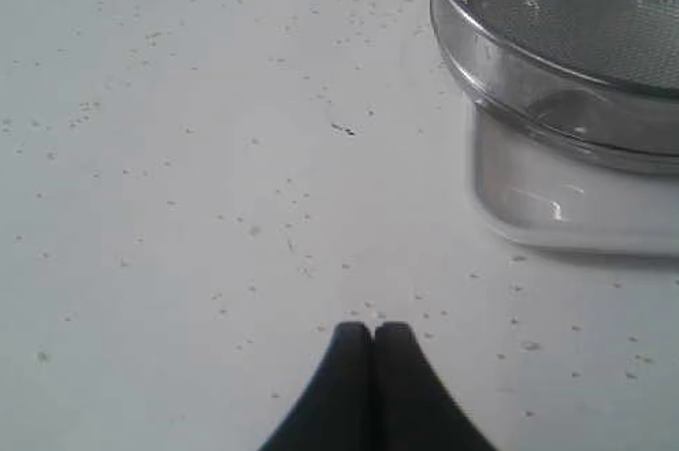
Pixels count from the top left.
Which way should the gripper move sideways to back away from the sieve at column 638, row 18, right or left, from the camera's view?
Left.
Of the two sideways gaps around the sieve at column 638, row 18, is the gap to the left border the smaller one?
No.
